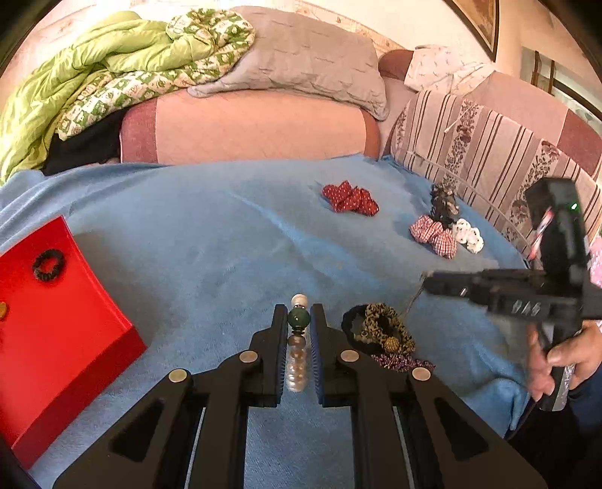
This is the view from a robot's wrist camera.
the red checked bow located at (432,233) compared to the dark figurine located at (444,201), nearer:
The red checked bow
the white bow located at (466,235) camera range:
37.1 cm
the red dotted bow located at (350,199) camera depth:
36.9 cm
